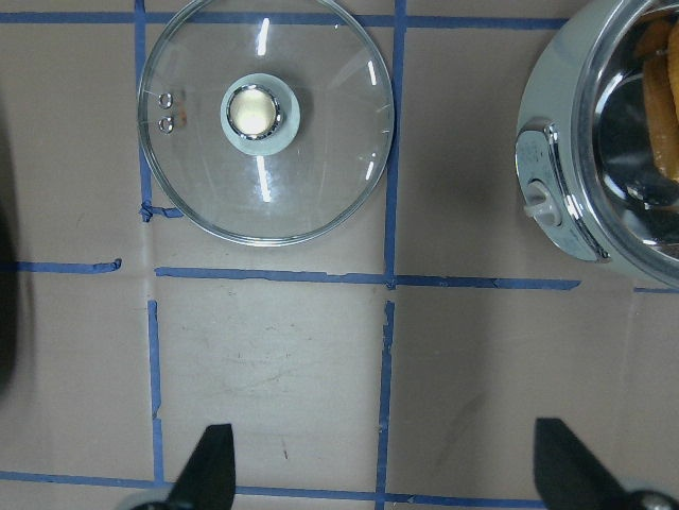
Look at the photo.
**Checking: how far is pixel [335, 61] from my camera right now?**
17.6 inches

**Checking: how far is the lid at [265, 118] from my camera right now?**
15.7 inches

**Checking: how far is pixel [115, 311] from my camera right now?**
19.7 inches

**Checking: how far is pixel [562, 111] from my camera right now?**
13.1 inches

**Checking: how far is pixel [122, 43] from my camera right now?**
17.9 inches

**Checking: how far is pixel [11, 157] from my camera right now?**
18.8 inches

